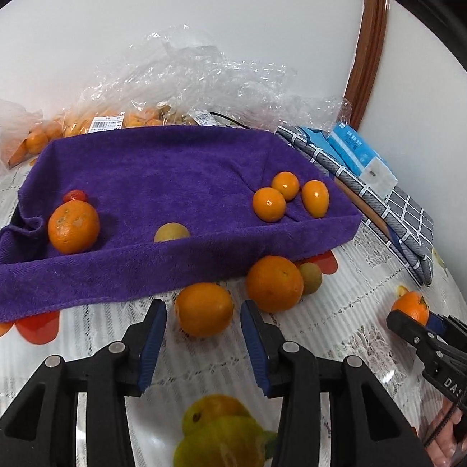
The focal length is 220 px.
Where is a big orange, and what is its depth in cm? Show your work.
Position in the image: (203, 305)
Endpoints: (178, 319), (231, 298)
Size in pixels = sqrt((231 - 178)^2 + (319 - 298)^2) = 57 px
Actual size ≈ 3.2 cm
Depth = focal length * actual size / size in pixels = 220 * 3.2 / 57 = 12.4 cm
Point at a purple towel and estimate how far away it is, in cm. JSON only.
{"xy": [198, 177], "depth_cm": 23.7}
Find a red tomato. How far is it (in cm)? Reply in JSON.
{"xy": [70, 195], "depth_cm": 16.2}
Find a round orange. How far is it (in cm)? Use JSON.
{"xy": [273, 282], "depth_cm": 13.2}
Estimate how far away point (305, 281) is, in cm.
15.1
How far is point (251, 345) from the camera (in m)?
0.091
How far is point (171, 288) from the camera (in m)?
0.143
